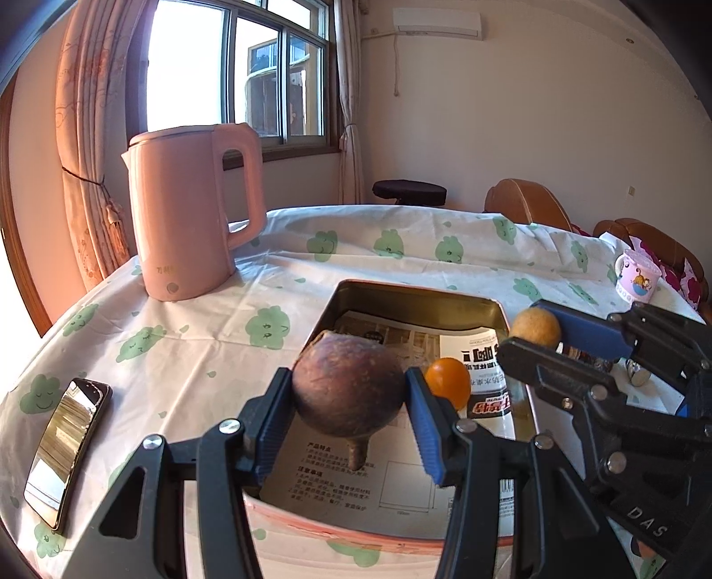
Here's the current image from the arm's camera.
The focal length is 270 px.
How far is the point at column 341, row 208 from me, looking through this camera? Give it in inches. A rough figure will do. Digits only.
16
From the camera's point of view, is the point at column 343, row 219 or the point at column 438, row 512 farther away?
point at column 343, row 219
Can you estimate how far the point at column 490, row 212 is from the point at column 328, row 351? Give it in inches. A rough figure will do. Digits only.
83
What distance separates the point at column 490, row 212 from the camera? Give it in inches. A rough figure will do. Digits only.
70
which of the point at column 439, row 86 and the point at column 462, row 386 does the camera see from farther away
point at column 439, row 86
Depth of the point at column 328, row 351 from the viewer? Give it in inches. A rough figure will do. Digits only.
4
